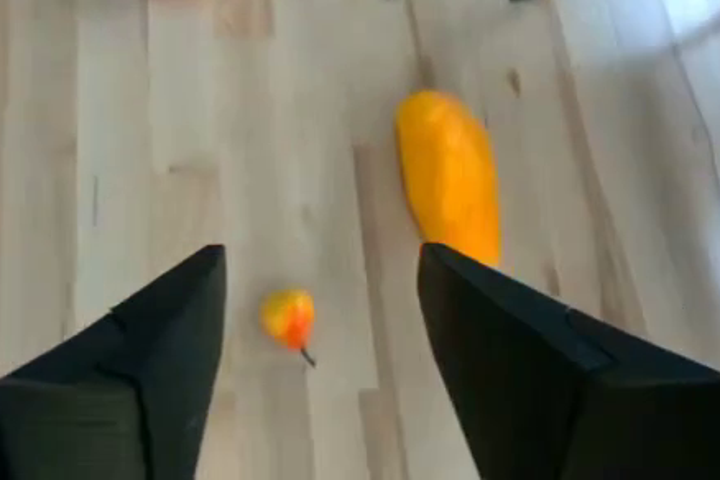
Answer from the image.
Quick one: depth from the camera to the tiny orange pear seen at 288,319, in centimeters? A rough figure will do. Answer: That's 30 centimeters.
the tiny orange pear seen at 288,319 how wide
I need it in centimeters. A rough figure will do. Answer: Around 3 centimeters across.
